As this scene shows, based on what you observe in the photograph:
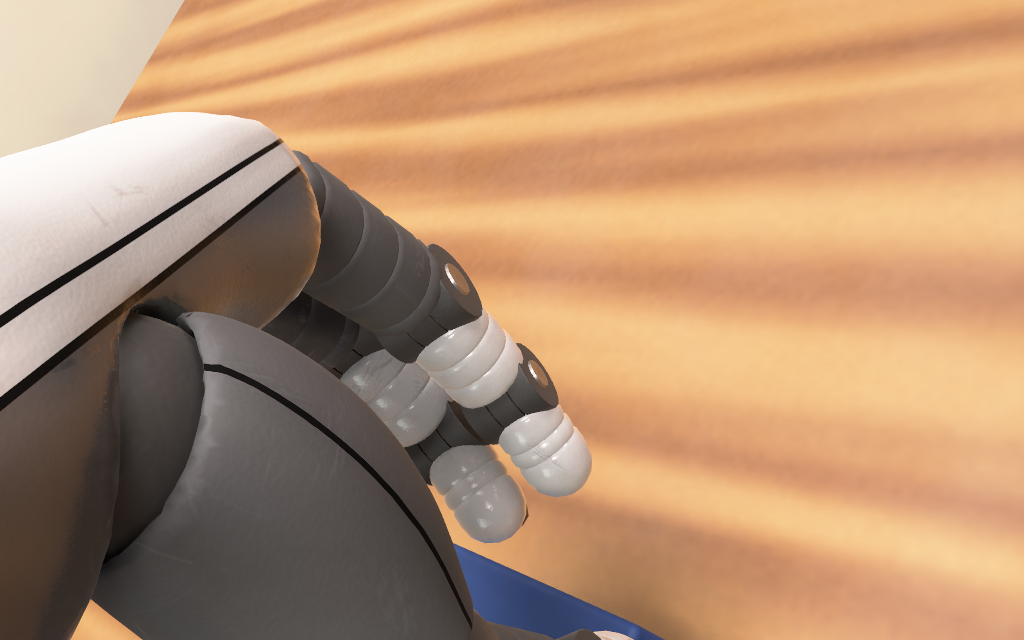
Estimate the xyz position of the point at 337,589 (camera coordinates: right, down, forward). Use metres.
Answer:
(-0.016, 0.024, 0.088)

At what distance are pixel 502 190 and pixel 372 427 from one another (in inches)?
11.19

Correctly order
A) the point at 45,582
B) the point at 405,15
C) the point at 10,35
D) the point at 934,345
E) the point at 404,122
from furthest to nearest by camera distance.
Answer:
the point at 10,35
the point at 405,15
the point at 404,122
the point at 934,345
the point at 45,582

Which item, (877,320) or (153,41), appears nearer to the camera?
(877,320)

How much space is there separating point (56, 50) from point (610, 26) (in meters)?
0.525

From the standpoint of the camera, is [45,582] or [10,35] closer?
[45,582]

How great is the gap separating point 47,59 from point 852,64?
0.636m

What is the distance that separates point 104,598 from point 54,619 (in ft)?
0.050

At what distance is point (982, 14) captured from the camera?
0.273m

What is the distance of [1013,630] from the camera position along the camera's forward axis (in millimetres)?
193

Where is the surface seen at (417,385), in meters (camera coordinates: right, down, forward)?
(-0.018, 0.013, 0.186)

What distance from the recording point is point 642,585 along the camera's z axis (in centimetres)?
25.0

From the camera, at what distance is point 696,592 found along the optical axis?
0.786 ft

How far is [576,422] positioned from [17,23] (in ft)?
2.031

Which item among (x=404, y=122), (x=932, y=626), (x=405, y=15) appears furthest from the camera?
(x=405, y=15)

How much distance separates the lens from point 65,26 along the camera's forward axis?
735mm

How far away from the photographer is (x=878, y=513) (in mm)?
222

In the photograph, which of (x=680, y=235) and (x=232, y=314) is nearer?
(x=232, y=314)

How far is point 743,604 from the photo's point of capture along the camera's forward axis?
231 mm

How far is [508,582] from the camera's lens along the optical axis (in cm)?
21.2

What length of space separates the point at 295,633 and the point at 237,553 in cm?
1.0

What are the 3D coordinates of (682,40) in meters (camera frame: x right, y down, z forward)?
(0.062, -0.101, 0.350)

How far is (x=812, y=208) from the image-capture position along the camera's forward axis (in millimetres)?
276
